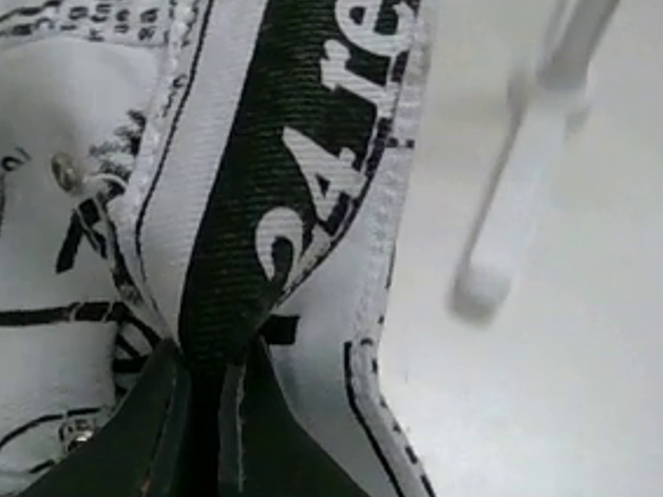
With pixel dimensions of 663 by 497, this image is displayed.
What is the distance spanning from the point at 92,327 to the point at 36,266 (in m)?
0.02

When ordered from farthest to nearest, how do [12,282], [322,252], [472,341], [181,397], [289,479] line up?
[472,341] → [12,282] → [322,252] → [181,397] → [289,479]

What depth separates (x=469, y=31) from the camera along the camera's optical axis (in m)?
0.71

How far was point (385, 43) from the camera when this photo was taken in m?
0.15

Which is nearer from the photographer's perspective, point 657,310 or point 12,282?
point 12,282

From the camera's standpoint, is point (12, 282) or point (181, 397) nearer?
point (181, 397)

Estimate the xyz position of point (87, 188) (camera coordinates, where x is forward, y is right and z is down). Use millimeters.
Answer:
(151, -40, -10)

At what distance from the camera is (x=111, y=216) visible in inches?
5.61

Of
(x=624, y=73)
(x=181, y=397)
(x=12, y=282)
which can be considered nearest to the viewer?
(x=181, y=397)

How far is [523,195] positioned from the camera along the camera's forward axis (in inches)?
24.68

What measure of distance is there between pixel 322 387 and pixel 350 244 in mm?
21

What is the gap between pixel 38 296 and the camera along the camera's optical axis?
0.17 metres

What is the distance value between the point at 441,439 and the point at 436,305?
0.09 meters

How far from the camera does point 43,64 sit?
0.16 meters

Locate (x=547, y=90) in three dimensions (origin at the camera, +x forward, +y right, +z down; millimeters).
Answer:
(658, 149, -110)

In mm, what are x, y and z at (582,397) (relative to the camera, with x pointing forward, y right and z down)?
(585, 153, 91)

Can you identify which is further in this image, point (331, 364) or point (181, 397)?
point (331, 364)

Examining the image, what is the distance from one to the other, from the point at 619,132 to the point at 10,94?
0.59m

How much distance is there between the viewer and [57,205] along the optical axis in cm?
16.5

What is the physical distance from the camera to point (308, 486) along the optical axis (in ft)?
0.28

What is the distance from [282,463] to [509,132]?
1.977ft

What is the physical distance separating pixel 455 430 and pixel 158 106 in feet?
1.47

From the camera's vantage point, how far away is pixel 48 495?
3.25 inches
